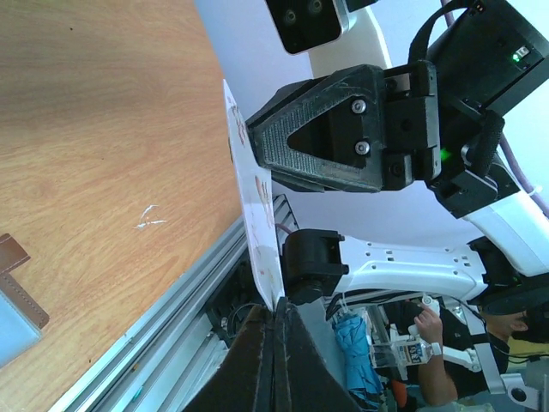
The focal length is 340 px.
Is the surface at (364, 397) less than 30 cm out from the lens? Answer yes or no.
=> no
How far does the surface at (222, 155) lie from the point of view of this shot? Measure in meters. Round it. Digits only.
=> 0.56
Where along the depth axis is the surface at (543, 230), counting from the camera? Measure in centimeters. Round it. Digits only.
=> 33
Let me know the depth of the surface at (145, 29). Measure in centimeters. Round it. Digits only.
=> 46
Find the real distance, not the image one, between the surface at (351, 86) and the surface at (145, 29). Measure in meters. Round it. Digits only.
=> 0.41
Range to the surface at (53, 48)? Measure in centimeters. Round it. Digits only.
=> 31
